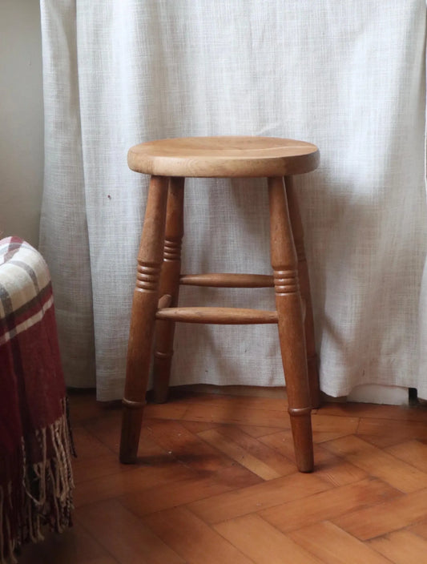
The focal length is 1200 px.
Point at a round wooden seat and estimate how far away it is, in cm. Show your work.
Position in the image: (223, 156)
Edge pixels: (127, 158), (318, 156)
Size in the image = sqrt((318 - 127)^2 + (158 - 156)^2) = 191 px
Actual size: about 28.5 cm
Distance = focal length * actual size / size in the image = 1200 * 28.5 / 191 = 179.1 cm
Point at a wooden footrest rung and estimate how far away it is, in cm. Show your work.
Position in the image: (216, 316)
Edge pixels: (155, 314), (275, 317)
Size in the image = sqrt((275 - 155)^2 + (317 - 314)^2) = 120 px
Actual size: about 18.6 cm
Distance = focal length * actual size / size in the image = 1200 * 18.6 / 120 = 186.0 cm
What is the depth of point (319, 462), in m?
1.905
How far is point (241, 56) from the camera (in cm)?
199.6
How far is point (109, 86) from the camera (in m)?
2.014
